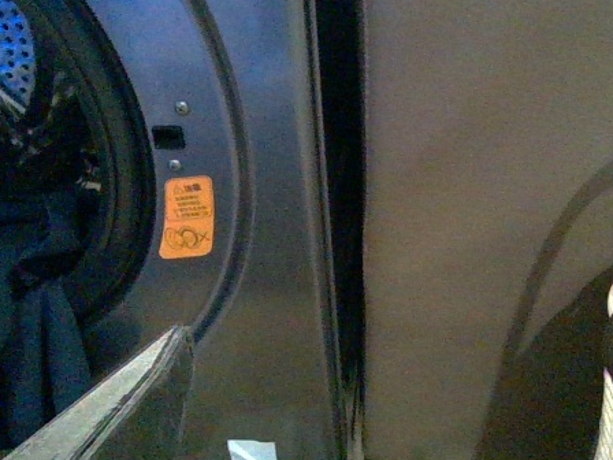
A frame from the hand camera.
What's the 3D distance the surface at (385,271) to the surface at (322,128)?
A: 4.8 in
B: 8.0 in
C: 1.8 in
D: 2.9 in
A

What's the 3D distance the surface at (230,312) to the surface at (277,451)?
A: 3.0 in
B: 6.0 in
B

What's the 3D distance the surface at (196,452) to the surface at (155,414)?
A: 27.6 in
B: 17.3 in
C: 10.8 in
B

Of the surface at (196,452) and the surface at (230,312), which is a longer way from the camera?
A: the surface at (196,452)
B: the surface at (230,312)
A

